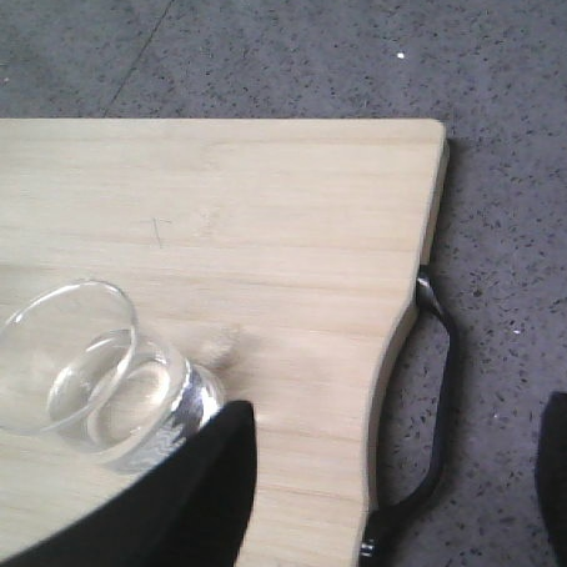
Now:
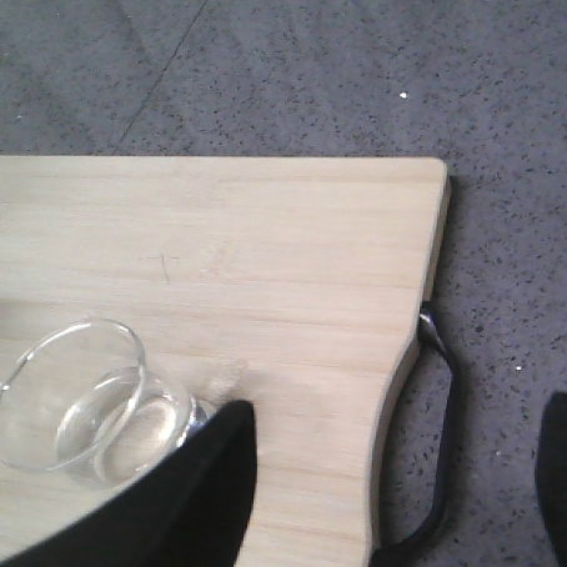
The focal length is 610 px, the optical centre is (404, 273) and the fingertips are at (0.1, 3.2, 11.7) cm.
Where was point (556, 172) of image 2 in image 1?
[557, 134]
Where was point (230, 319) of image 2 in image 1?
[224, 283]
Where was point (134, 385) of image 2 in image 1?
[127, 348]
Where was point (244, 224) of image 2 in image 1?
[237, 187]
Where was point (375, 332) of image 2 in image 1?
[372, 296]
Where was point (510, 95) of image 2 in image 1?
[510, 55]
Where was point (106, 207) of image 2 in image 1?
[97, 171]
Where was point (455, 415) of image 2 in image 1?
[453, 380]
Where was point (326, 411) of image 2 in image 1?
[323, 375]
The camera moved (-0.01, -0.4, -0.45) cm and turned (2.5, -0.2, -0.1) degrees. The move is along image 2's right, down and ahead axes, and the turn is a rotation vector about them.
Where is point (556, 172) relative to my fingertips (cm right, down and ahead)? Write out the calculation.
Match in image 1: (557, 134)
Lens distortion: small
Without the rotation = (557, 134) rotated by (-2.5, 0.2, 0.1) degrees = (558, 162)
Disparity in y = 162 - 172 = -10 px
Pixels from centre = 162 - 273 = -111 px
Depth = (focal length · move down - pixels from centre · move ahead) / disparity = (610 · (-0.4) - (-111) · (-0.45)) / (-10) = (-244 - 49.95) / (-10) = -293.95 / (-10) = 29.4 cm
Right of the camera = (x - centre x) · depth / focal length = (556 - 404) · 29.4 / 610 = 7.3 cm
Down from the camera = (y - centre y) · depth / focal length = (172 - 273) · 29.4 / 610 = -4.9 cm
From the fingertips = (right, down, depth) - fingertips = (7.3, -4.9, 29.4) - (0.1, 3.2, 11.7) = (7.2, -8.1, 17.7) cm
Between the fingers? no
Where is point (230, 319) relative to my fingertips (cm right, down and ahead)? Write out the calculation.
Match in image 1: (224, 283)
Lens distortion: small, but there's too little parallax to triangulate reliably
Estimated depth ≈ 26.3 cm
Right of the camera = (x - centre x) · depth / focal length = (230 - 404) · 26.3 / 610 = -7.5 cm
Down from the camera = (y - centre y) · depth / focal length = (319 - 273) · 26.3 / 610 = 2.0 cm
From the fingertips = (right, down, depth) - fingertips = (-7.5, 2.0, 26.3) - (0.1, 3.2, 11.7) = (-7.6, -1.2, 14.6) cm
Between the fingers? no
